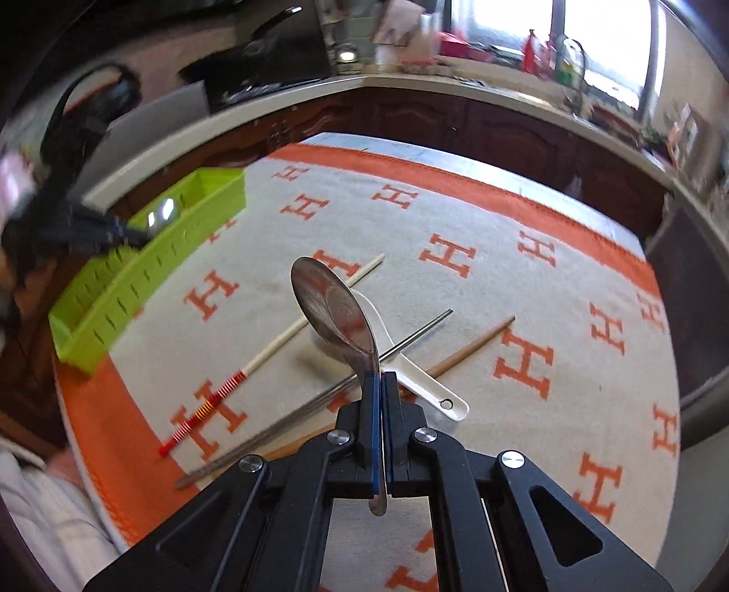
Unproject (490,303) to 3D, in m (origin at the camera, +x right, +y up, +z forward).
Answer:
(0.092, 0.007, 0.215)

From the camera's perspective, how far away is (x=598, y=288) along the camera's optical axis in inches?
9.02

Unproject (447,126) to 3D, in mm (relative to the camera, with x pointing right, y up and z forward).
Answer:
(225, 598, 731)

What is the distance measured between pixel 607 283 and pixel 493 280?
0.512 ft

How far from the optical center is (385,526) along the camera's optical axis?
11.9cm

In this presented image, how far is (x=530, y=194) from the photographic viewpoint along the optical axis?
351 millimetres

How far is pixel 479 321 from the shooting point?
0.666 feet

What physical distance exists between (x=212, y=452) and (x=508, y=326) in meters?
0.230

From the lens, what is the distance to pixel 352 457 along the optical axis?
0.245ft

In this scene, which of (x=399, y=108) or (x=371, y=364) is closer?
(x=371, y=364)

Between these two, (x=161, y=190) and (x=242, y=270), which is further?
(x=161, y=190)

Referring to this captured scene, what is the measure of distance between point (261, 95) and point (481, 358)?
762mm

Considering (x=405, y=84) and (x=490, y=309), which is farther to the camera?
(x=405, y=84)

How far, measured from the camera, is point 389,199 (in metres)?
0.310

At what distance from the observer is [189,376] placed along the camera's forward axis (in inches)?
6.71

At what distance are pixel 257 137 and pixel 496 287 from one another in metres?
0.614

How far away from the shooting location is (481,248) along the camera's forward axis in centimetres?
25.7

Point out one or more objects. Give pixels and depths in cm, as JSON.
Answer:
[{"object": "tray", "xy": [149, 269], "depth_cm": 21.1}, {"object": "brown wooden chopstick", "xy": [474, 345], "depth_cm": 18.8}, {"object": "red-striped cream chopstick", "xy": [256, 363], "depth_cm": 18.0}, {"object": "metal chopstick", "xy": [409, 341], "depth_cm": 19.0}, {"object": "large steel spoon", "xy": [335, 310], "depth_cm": 14.1}, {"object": "white ceramic spoon", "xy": [409, 378], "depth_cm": 16.4}]
